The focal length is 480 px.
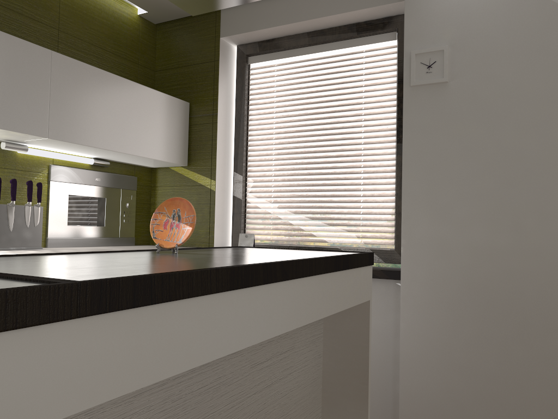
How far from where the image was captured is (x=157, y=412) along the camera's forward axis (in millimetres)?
1169

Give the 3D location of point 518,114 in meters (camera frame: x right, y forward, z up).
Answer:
(1.11, 2.24, 0.44)

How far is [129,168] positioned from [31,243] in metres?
0.94

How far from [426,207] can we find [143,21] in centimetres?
232

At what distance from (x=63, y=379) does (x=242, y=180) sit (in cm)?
260

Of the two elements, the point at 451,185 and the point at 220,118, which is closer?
the point at 451,185

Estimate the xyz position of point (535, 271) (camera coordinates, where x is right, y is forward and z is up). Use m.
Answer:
(1.16, 2.18, -0.28)

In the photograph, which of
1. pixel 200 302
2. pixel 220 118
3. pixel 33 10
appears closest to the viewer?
pixel 200 302

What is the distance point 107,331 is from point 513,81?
218 cm

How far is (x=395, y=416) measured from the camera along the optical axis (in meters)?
2.56

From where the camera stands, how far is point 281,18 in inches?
118

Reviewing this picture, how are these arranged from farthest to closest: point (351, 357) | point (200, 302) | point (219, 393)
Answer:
point (351, 357) → point (219, 393) → point (200, 302)

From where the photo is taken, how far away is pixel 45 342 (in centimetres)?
67

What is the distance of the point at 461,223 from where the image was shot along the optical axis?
2337mm

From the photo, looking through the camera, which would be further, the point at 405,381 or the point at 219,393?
the point at 405,381

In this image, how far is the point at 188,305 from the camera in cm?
95

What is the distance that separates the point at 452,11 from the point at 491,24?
205mm

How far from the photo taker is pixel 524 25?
225 cm

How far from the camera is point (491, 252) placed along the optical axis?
2.27m

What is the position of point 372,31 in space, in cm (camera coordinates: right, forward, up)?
(56, 288, 106)

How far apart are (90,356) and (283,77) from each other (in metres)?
12.2

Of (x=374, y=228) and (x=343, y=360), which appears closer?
(x=343, y=360)

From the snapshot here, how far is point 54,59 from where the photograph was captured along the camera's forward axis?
2365mm
